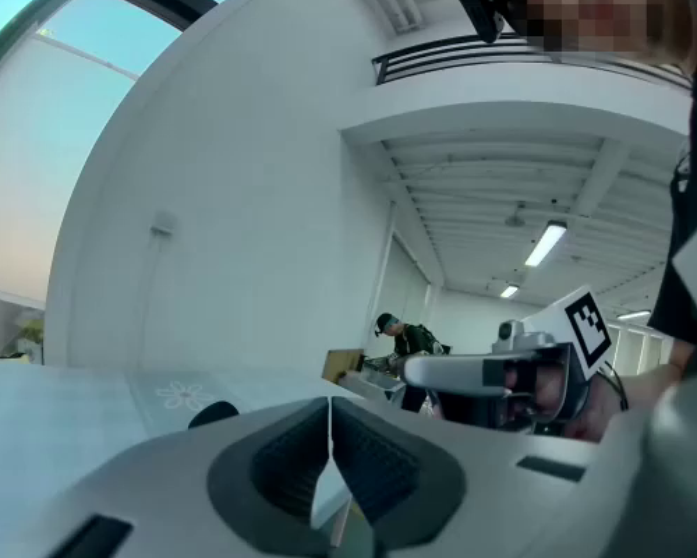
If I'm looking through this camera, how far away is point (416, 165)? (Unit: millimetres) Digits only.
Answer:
1911
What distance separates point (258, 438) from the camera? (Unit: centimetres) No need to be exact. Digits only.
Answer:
6
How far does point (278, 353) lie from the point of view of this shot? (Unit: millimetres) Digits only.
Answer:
1185
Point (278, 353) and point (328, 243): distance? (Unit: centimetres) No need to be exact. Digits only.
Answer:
82
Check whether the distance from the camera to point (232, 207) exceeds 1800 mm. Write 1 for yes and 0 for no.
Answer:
0
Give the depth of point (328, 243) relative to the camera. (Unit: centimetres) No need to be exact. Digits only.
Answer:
147
